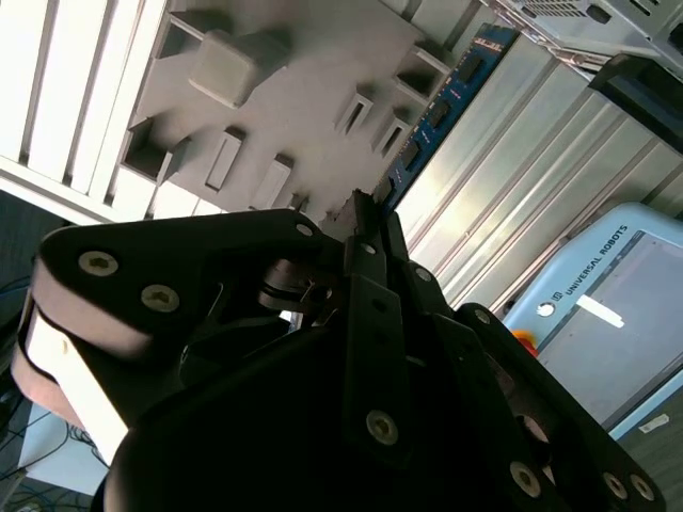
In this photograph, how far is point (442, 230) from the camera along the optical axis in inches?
16.14

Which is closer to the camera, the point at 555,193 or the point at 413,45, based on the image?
the point at 413,45

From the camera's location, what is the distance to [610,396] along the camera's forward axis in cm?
48.2

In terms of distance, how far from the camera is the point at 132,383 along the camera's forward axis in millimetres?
71

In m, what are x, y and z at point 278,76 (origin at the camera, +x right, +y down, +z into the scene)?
(-0.050, -0.141, 0.336)

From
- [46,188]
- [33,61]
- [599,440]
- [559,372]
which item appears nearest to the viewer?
[599,440]

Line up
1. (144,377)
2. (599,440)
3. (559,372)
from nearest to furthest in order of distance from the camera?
(144,377) < (599,440) < (559,372)

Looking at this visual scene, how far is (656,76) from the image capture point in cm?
19.9

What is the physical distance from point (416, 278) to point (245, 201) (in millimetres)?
291

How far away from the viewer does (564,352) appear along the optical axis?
44.4 cm

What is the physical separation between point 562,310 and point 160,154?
404 millimetres

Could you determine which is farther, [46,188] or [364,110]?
[46,188]

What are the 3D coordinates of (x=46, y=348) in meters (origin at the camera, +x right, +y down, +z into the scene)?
(-0.055, 0.018, 0.078)

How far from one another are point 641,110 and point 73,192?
0.453m

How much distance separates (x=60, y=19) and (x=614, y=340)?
23.05 inches

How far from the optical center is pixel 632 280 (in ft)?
1.307

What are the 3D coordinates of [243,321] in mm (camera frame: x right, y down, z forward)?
(-24, 17, 106)

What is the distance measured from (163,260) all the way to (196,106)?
1.004ft

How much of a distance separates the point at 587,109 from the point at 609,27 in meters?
0.184

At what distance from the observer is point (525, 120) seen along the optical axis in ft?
1.164

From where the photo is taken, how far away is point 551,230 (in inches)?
16.03

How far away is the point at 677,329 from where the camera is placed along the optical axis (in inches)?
16.98

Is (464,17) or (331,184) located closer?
(464,17)
